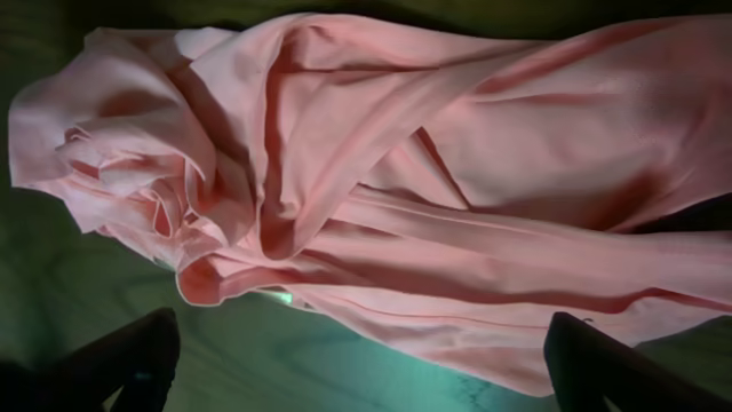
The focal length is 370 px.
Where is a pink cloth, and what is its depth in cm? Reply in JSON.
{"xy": [407, 172], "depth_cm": 20.0}
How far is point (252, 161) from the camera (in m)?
0.239
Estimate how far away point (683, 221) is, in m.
0.166
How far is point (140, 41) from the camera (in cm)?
26.4
